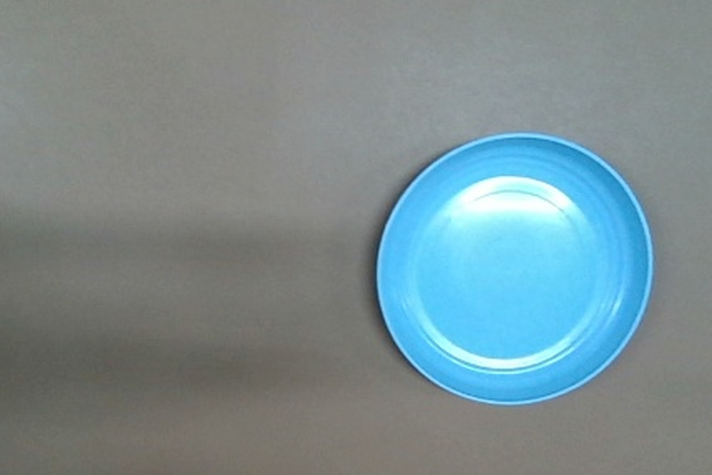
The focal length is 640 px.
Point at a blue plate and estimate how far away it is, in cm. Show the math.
Location: (516, 261)
Edges: (377, 269), (651, 269)
Size in the image = 651 − 377 = 274 px
Real size ≈ 19.7 cm
Distance = focal length × real size / size in the image = 640 × 19.7 / 274 = 46.0 cm
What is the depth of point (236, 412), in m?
0.52
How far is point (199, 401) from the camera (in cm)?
51.3
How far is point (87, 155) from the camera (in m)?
0.47
